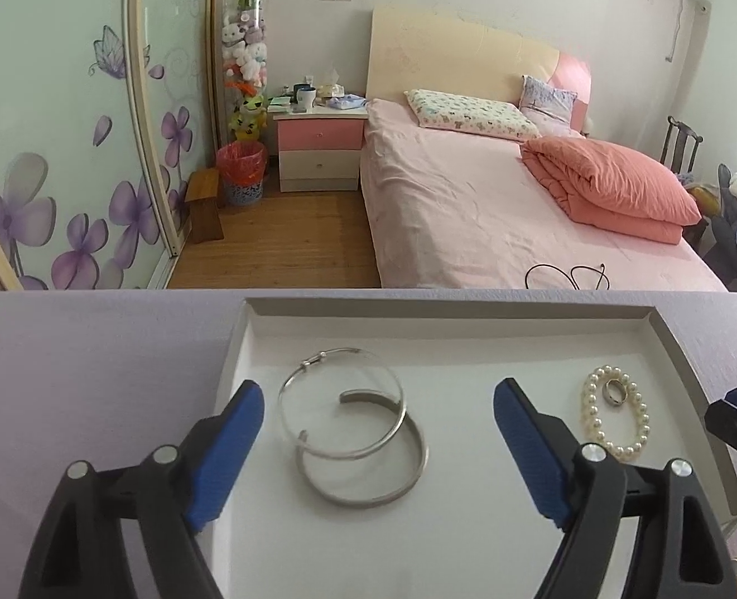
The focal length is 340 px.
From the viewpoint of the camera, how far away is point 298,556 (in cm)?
12.5

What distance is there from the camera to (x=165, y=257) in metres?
1.28

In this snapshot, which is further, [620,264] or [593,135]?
[593,135]

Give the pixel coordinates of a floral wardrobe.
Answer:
[47, 155]

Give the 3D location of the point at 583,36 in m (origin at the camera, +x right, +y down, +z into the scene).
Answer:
(1.407, -1.748, 1.415)

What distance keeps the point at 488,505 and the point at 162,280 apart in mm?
1431

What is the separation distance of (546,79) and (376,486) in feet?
7.73

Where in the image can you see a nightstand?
[319,149]

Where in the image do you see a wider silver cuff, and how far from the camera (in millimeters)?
(376, 462), 164 millimeters

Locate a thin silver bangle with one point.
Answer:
(340, 404)

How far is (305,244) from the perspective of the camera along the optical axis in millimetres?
1483

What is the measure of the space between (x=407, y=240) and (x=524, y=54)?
1664 millimetres

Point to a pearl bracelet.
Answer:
[616, 415]

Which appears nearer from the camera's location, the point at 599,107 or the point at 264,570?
the point at 264,570

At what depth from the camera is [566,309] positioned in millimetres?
220

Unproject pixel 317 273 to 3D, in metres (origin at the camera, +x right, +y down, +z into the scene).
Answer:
(-0.206, -0.106, 1.365)

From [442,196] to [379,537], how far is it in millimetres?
992

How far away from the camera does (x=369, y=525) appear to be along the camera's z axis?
0.14 metres

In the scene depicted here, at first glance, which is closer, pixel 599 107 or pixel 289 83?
pixel 289 83

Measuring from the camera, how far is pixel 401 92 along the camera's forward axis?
1680 mm

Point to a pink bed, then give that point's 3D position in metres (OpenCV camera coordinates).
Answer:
(493, 201), at (0.399, -0.316, 1.016)

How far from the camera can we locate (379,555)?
0.423 feet

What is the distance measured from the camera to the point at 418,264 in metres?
0.83
